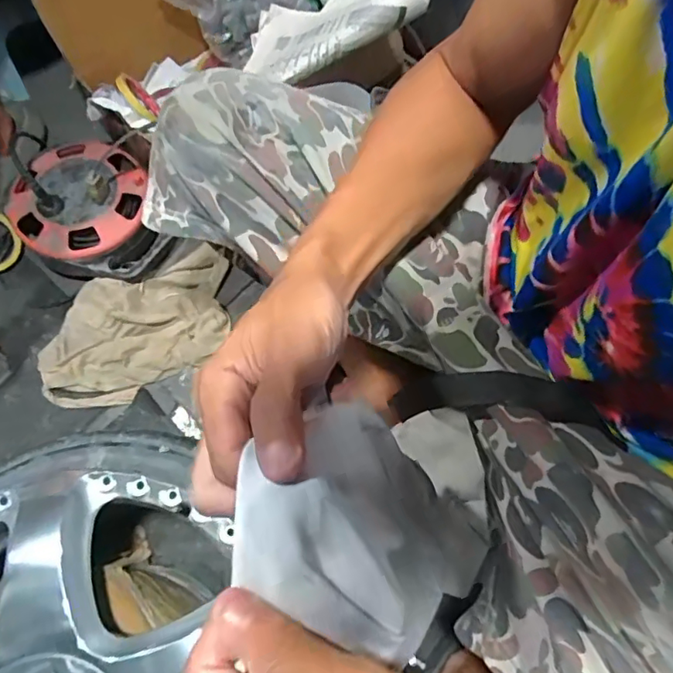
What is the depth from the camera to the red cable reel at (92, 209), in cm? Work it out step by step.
Opposite edges: (4, 209), (142, 209)
Physical size across the view ≈ 21.1 cm
Apparent size = 142 - 4 = 138 px
Focal length ≈ 540 px
Distance = focal length · physical size / apparent size = 540 · 21.1 / 138 = 82.6 cm
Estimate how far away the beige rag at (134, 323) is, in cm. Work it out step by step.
Opposite edges: (37, 355), (228, 269)
Physical size across the view ≈ 31.2 cm
Apparent size = √((228 - 37)² + (355 - 269)²) = 209 px
Distance = focal length · physical size / apparent size = 540 · 31.2 / 209 = 80.6 cm
